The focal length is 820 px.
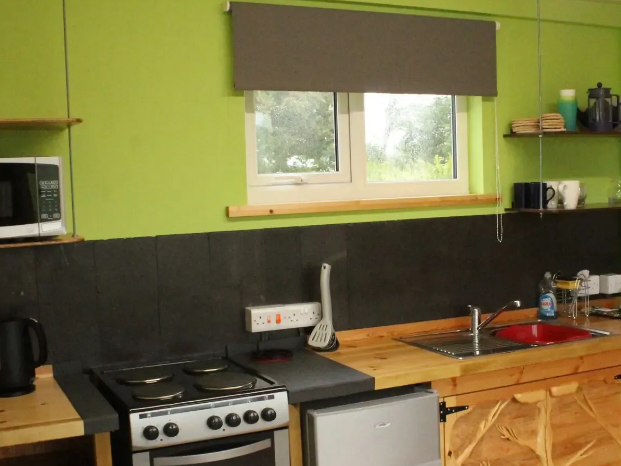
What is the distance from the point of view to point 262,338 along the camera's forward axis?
3277mm

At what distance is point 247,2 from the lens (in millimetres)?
3178

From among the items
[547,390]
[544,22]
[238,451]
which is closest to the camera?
[238,451]

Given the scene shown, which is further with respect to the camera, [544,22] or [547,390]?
[544,22]

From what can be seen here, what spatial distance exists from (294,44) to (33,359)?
1.51 m

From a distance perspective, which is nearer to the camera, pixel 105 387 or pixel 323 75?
pixel 105 387

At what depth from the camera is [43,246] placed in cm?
295

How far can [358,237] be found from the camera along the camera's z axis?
3.45m

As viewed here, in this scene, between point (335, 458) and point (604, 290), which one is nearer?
point (335, 458)

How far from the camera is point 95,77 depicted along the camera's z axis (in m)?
3.01

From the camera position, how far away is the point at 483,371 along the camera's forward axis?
2.96 meters

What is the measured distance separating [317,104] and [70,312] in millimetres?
1298

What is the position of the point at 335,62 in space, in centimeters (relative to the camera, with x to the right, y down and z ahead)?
(10, -69, 333)

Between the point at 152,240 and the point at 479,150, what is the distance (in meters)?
1.55

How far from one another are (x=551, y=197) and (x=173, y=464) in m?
2.10

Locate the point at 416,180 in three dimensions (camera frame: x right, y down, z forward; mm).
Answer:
(478, -234, 3685)

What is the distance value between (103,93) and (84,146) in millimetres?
204

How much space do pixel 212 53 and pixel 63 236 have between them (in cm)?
90

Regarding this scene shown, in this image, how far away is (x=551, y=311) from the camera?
3744 millimetres

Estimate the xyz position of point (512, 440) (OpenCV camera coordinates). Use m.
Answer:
(0.77, 0.79, 3.07)

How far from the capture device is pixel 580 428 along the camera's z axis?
10.6 feet

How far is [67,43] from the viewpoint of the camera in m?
2.94

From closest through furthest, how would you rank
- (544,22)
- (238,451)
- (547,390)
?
(238,451), (547,390), (544,22)
